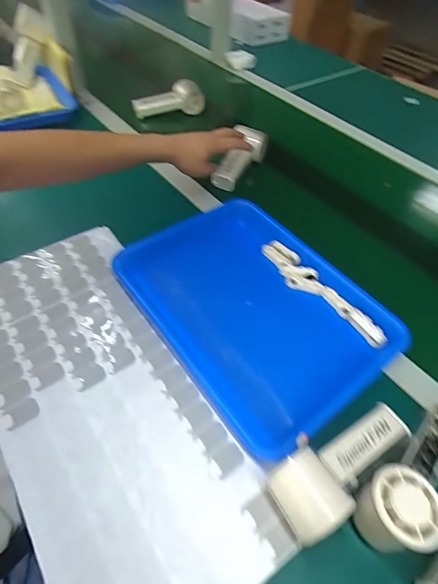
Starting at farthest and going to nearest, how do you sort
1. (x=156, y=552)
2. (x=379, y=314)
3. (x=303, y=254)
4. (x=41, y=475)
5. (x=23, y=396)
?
(x=303, y=254), (x=379, y=314), (x=23, y=396), (x=41, y=475), (x=156, y=552)

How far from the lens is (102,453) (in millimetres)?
346

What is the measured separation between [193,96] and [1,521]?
852mm

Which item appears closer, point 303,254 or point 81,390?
point 81,390

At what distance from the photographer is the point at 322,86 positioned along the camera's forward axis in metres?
0.948

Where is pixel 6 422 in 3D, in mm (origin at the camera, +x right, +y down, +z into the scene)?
(-219, 135, 358)

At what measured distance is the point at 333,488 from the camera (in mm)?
303

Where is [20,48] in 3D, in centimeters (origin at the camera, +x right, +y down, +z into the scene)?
(-46.4, -56.9, 81.1)

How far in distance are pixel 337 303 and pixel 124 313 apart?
28.7cm

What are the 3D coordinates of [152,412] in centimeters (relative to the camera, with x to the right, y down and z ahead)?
(-7.2, 12.9, 37.3)

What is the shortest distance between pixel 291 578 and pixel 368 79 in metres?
1.125

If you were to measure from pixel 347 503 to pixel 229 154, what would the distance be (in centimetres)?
54.9

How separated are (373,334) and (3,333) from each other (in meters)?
0.456

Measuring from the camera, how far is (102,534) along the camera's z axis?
0.305m

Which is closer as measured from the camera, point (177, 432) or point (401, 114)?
point (177, 432)

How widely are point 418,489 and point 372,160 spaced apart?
2.248ft

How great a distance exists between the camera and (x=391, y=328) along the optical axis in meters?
0.433

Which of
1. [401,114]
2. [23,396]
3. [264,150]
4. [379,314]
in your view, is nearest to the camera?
[23,396]

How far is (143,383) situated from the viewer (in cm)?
39.2

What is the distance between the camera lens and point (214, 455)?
1.149 feet

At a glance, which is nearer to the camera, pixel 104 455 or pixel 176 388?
pixel 104 455

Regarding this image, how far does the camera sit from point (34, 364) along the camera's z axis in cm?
39.9

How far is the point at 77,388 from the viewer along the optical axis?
38.5 cm
